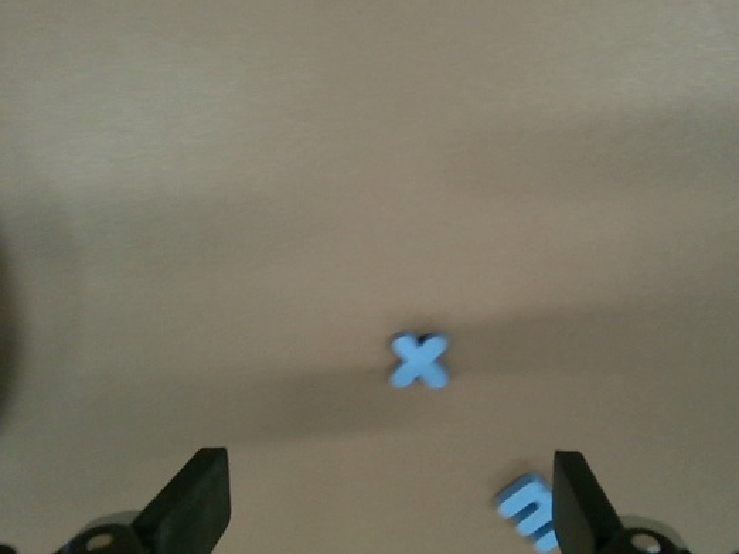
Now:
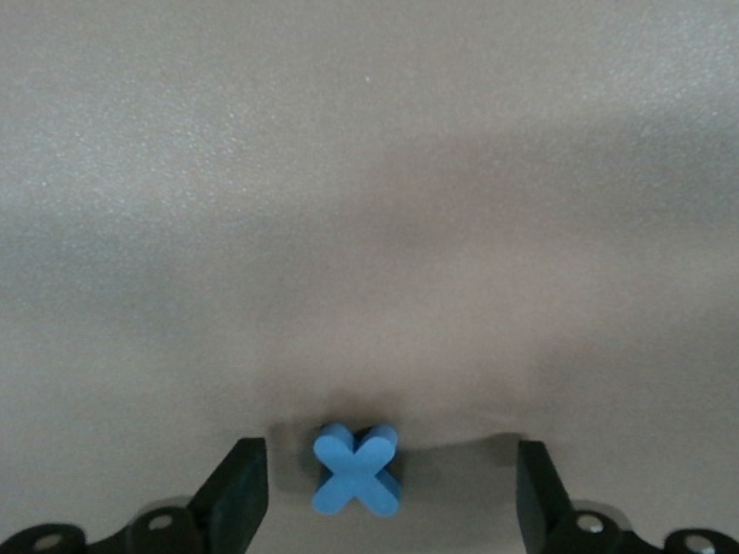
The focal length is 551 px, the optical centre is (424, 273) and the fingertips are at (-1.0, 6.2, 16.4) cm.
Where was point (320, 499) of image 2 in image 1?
[395, 378]
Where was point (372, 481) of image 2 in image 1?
[429, 366]
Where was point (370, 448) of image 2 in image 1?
[428, 345]
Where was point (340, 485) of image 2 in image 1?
[408, 369]
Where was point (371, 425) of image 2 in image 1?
[428, 333]
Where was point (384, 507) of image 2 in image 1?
[437, 383]
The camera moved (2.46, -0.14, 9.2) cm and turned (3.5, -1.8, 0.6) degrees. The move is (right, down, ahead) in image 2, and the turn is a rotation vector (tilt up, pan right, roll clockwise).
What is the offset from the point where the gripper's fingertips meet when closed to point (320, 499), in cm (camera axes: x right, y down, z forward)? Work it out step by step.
In image 1: (395, 378)
Lens distortion: small
Without the rotation = (395, 378) rotated by (-3.5, 1.8, -0.6) degrees = (413, 413)
Disparity in x = 413 - 320 = 93 px
Pixels from centre = 413 - 424 = -11 px
Depth = (focal length · move right - pixels from centre · move ahead) / disparity = (551 · 2.46 - (-11) · 9.2) / 93 = (1355.46 - (-101.2)) / 93 = 1456.66 / 93 = 15.7 cm
Right of the camera = (x - centre x) · depth / focal length = (320 - 424) · 15.7 / 551 = -3.0 cm
Down from the camera = (y - centre y) · depth / focal length = (499 - 273) · 15.7 / 551 = 6.4 cm
Offset = (right, down, depth) - fingertips = (-3.0, 6.4, 15.7) - (-1.0, 6.2, 16.4) = (-2.0, 0.2, -0.7) cm
Between the fingers? yes
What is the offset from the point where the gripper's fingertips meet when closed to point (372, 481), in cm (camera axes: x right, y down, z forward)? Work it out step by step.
In image 1: (429, 366)
Lens distortion: small
Without the rotation = (429, 366) rotated by (-3.5, 1.8, -0.6) degrees = (448, 401)
Disparity in y = 401 - 481 = -80 px
Pixels from centre = 401 - 273 = 128 px
Depth = (focal length · move down - pixels from centre · move ahead) / disparity = (551 · (-0.14) - 128 · 9.2) / (-80) = (-77.14 - 1177.6) / (-80) = -1254.74 / (-80) = 15.7 cm
Right of the camera = (x - centre x) · depth / focal length = (372 - 424) · 15.7 / 551 = -1.5 cm
Down from the camera = (y - centre y) · depth / focal length = (481 - 273) · 15.7 / 551 = 5.9 cm
Offset = (right, down, depth) - fingertips = (-1.5, 5.9, 15.7) - (-1.0, 6.2, 16.4) = (-0.5, -0.3, -0.7) cm
Between the fingers? yes
